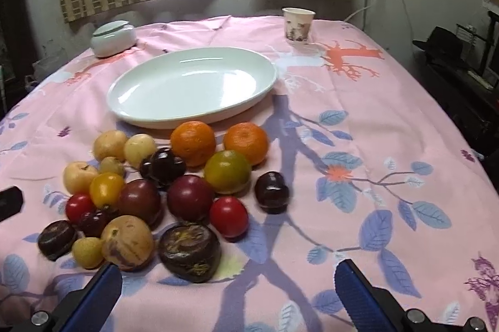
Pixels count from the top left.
Q: Which direction should the red tomato at pixel x=229, y=215 be pushed, toward the camera or away from the camera, so it ends up the same distance from the lens as the patterned paper cup?
A) away from the camera
B) toward the camera
A: A) away from the camera
Q: Is this statement false or true: the red tomato at pixel x=229, y=215 is smaller than the patterned paper cup in real life?
A) false
B) true
A: B) true
Q: Suppose the lens is sharp at the distance of the red tomato at pixel x=229, y=215. Is the patterned paper cup blurry from being behind the focus or in front of the focus?
A) in front of the focus
B) behind the focus
A: B) behind the focus
Q: If the robot must push one through a tight opening, which is the safer choice, the patterned paper cup or the red tomato at pixel x=229, y=215?
A) the red tomato
B) the patterned paper cup
A: A) the red tomato
